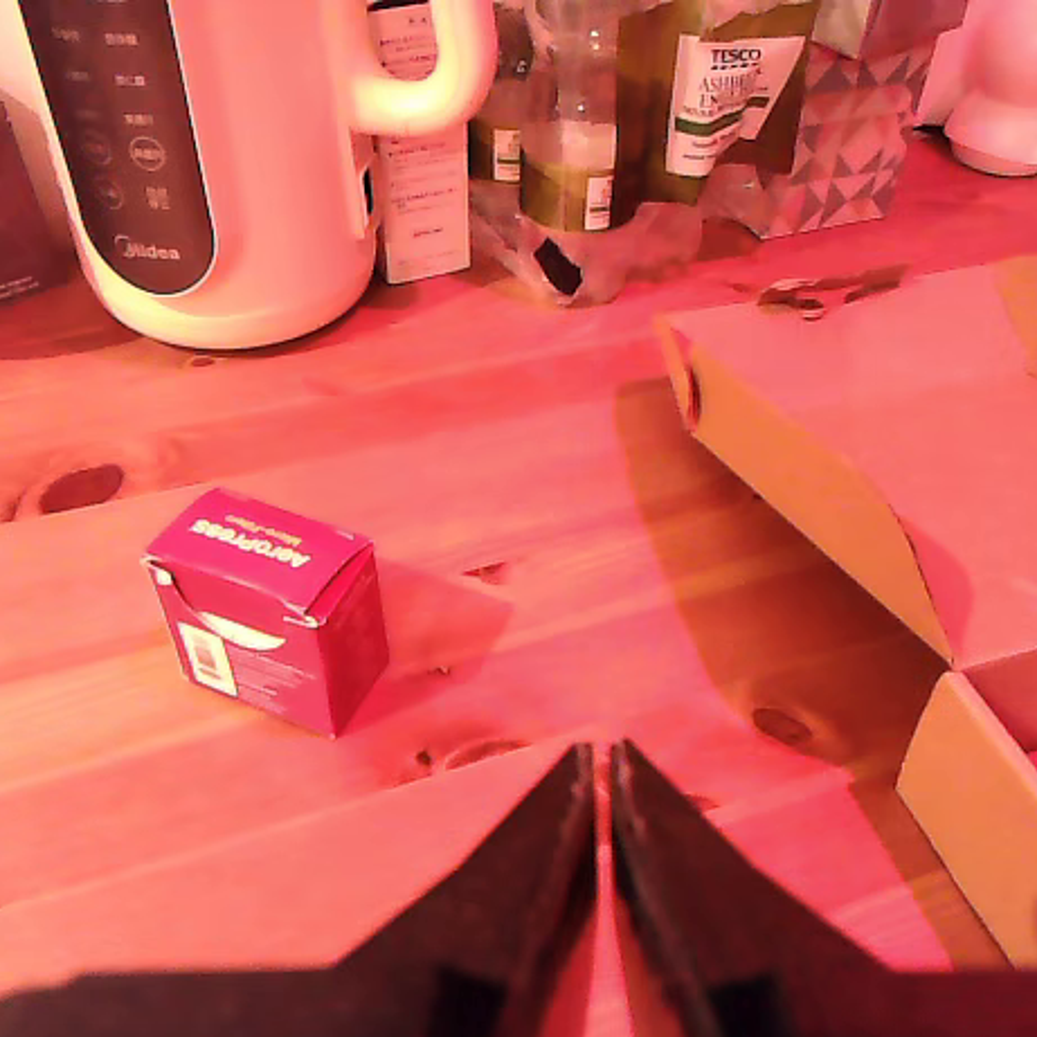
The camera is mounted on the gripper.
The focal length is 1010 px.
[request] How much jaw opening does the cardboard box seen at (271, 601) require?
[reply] 3.7 inches
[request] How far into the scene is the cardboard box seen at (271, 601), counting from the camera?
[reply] 12.8 inches
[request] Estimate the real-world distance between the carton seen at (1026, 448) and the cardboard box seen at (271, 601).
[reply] 12.7 inches
